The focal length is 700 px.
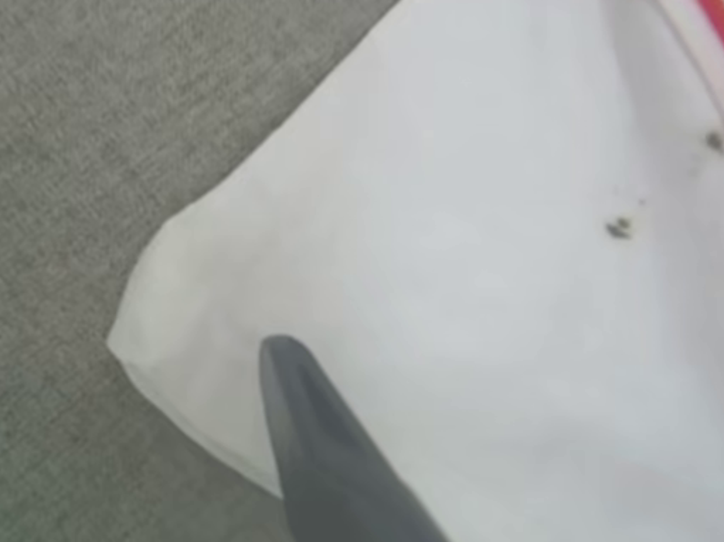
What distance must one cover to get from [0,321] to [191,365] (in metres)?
0.034

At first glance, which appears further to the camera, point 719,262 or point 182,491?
point 719,262

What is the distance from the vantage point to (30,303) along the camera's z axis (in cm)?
11.0

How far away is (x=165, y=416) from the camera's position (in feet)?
0.381

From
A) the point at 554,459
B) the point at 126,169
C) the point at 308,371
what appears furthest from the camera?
the point at 554,459

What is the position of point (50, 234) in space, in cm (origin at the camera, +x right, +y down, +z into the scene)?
(-5.3, -0.7, 11.2)

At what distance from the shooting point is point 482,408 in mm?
138

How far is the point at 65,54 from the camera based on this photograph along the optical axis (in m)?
0.117

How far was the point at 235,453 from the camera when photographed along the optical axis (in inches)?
4.62

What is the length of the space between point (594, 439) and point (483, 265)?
0.039m

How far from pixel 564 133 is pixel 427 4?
35 millimetres

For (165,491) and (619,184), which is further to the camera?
(619,184)

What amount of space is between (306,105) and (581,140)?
0.051 m

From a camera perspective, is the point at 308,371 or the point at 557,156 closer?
the point at 308,371

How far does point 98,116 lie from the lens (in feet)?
0.388

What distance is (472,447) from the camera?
0.451ft

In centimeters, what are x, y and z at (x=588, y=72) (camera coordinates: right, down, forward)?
(4.0, -3.6, 14.5)

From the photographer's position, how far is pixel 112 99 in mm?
119

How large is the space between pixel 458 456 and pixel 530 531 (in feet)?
0.065

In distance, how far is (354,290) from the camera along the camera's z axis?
0.426ft

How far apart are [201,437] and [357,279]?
0.130 feet

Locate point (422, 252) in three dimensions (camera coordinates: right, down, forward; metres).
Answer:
(0.010, -0.003, 0.134)

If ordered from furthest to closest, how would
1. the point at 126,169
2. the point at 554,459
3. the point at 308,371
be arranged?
the point at 554,459 → the point at 126,169 → the point at 308,371
